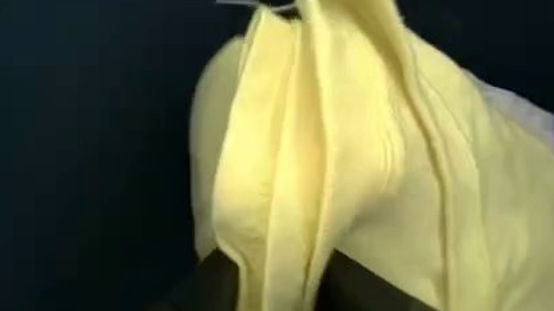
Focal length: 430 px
[INFO] camera range to the surface at <381, 91>: 0.11 m.
[INFO] the surface at <437, 284> observed depth: 0.12 m.
[INFO] 3D dist the surface at <399, 60> to the surface at <215, 288>: 0.07 m.
[INFO] depth reading for the surface at <215, 288>: 0.08 m.
[INFO] the surface at <443, 182> camera range: 0.12 m.
